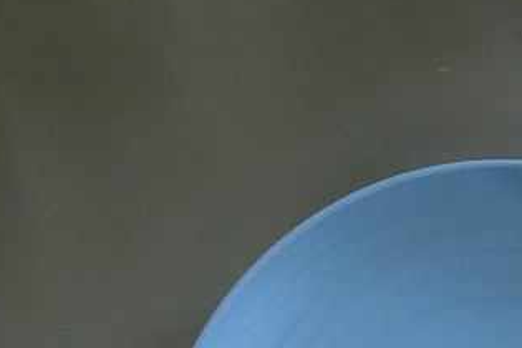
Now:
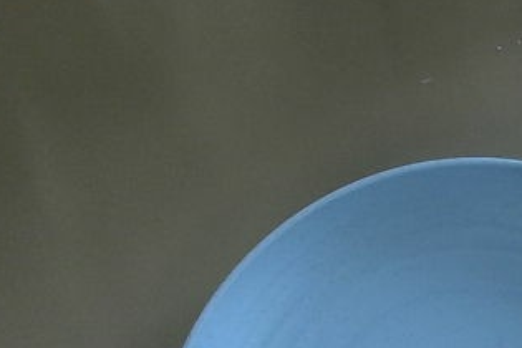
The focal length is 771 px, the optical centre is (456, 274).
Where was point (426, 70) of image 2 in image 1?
[444, 59]
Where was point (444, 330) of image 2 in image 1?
[463, 341]
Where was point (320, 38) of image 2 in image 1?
[329, 24]
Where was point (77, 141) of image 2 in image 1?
[67, 136]
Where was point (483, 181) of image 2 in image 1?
[507, 184]
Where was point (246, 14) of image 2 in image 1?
out of view
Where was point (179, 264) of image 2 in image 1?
[180, 269]
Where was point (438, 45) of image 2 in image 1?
[457, 32]
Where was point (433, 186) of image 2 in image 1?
[453, 189]
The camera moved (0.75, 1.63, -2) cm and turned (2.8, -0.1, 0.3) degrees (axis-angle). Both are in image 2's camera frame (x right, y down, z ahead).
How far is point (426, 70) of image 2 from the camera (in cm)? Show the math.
Match in image 1: (444, 59)
Lens distortion: small
With the camera's turn undone = (444, 59) rotated by (-2.8, 0.1, -0.3) degrees = (444, 99)
Shift in y = 99 - 70 = 29 px
Pixels from centre = 99 - 274 = -175 px
Depth = (focal length × move down - pixels from centre × move ahead) / shift = (771 × 1.63 - (-175) × (-2)) / 29 = (1256.73 - 350) / 29 = 906.73 / 29 = 31.3 cm
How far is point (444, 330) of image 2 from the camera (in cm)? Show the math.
Match in image 1: (463, 341)
Lens distortion: small
With the camera's turn undone = (463, 341) rotated by (-2.8, 0.1, -0.3) degrees = (465, 379)
Shift in y = 379 - 330 = 49 px
Pixels from centre = 379 - 274 = 105 px
Depth = (focal length × move down - pixels from centre × move ahead) / shift = (771 × 1.63 - 105 × (-2)) / 49 = (1256.73 - (-210)) / 49 = 1466.73 / 49 = 29.9 cm
